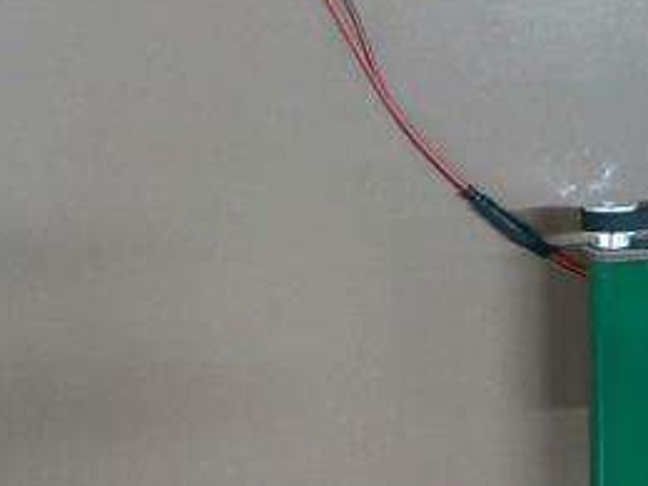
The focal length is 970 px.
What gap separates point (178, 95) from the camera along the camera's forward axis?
1.740 feet

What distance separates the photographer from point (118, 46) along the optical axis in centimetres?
52.5

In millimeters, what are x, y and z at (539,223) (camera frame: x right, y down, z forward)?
(120, -12, 549)

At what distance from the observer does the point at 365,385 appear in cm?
56.3

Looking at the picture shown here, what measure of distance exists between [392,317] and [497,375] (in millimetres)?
69

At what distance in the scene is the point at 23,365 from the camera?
1.819 ft

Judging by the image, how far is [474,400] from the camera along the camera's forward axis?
1.857 feet

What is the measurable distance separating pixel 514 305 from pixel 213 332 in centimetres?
17.3

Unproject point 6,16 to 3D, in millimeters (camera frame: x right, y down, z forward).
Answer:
(-175, -125, 520)

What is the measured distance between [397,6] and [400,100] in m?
0.051

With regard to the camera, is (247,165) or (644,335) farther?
(247,165)

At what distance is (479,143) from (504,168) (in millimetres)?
20

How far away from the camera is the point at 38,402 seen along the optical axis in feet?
1.833

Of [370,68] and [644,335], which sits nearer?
[644,335]

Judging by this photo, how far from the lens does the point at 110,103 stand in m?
0.530

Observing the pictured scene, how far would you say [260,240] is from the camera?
546 millimetres

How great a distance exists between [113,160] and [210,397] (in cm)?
14.7

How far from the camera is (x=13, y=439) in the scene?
22.14 inches

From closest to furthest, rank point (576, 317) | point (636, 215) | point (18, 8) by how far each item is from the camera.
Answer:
point (636, 215) → point (18, 8) → point (576, 317)

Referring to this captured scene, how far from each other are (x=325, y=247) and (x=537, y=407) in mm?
155

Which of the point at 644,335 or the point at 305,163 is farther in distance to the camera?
the point at 305,163

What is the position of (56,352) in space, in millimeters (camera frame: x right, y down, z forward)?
(-155, 63, 554)

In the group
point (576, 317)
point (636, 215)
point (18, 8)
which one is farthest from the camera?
point (576, 317)
